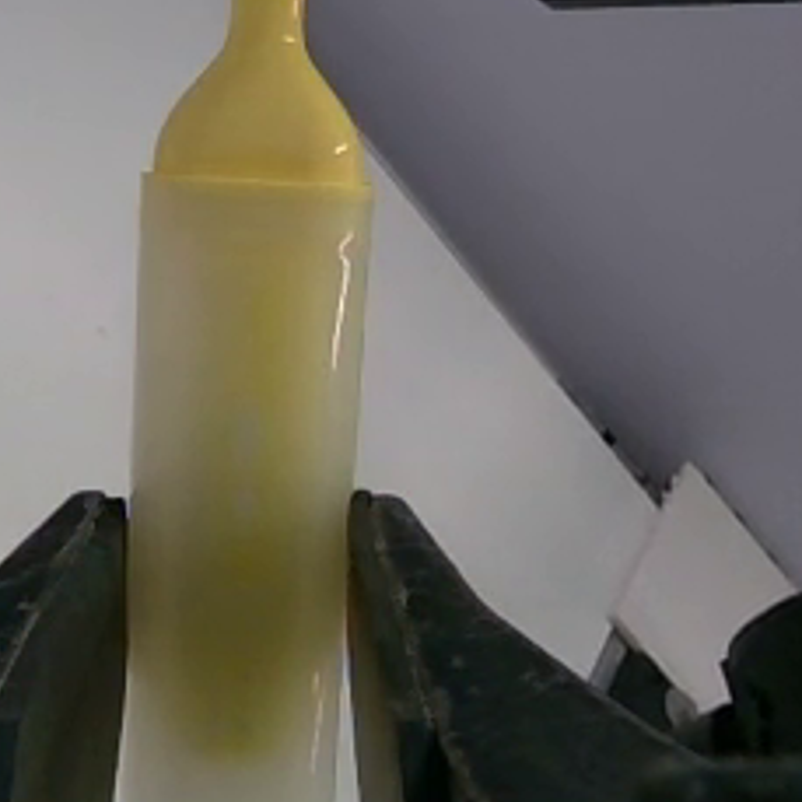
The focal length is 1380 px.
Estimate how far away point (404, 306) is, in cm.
67.5
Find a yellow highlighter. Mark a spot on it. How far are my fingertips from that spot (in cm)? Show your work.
Where the fingertips would meet: at (236, 519), depth ≈ 14.9 cm
Yellow highlighter: at (253, 194), depth ≈ 13.3 cm
Forward = object depth - fingertip depth = 13.3 - 14.9 = -1.6 cm
Right of the fingertips ≈ 0.2 cm
Down from the fingertips ≈ -3.3 cm
Distance = sqrt(forward^2 + right^2 + down^2) = sqrt((-1.6)^2 + 0.2^2 + (-3.3)^2) = 3.7 cm
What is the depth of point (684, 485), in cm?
77.0
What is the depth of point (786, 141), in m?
0.715
